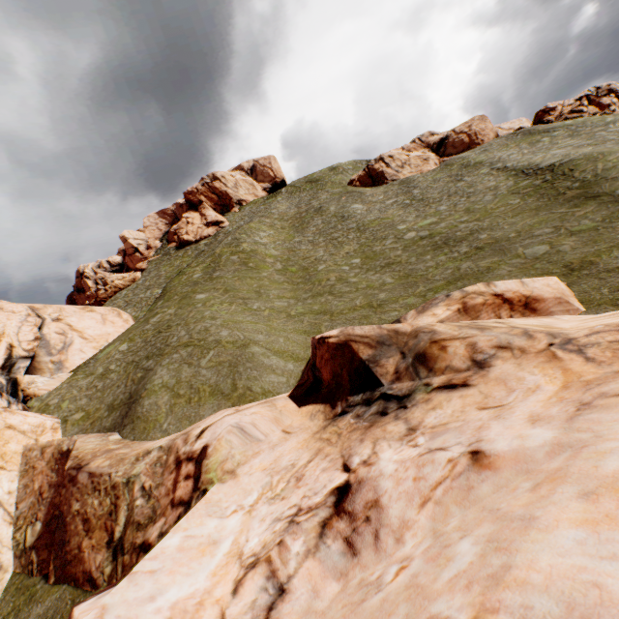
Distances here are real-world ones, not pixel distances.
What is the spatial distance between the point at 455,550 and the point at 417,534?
1.28m

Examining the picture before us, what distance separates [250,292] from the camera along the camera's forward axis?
2675 centimetres

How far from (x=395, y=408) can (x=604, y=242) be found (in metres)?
14.8

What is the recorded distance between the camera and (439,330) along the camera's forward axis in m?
10.1

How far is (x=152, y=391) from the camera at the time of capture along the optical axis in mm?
15508

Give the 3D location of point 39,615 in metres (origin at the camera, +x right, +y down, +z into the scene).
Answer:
(-8.05, 9.12, 9.22)

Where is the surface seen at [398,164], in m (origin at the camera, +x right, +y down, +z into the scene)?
(16.24, -26.25, 56.19)

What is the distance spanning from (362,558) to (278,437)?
557 cm

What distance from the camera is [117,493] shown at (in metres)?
10.3

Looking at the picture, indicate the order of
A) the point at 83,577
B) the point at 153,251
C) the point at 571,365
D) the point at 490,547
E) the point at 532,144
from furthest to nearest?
the point at 153,251 > the point at 532,144 > the point at 83,577 > the point at 571,365 > the point at 490,547

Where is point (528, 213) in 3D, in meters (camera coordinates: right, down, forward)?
(15.55, -6.83, 21.97)

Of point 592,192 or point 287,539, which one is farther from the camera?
point 592,192

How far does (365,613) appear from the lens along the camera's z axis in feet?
11.6

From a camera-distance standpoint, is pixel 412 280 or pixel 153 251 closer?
pixel 412 280

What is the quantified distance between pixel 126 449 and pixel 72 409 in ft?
29.4

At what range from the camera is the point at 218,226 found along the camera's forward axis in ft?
222

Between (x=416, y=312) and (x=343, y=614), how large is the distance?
10967 mm

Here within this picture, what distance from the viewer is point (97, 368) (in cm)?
2183

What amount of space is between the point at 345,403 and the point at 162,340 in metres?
15.1

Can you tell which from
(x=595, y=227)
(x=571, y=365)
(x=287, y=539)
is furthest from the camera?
(x=595, y=227)

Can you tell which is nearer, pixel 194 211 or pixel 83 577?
pixel 83 577

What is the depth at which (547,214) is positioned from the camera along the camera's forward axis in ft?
66.7

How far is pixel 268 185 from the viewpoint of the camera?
261 feet
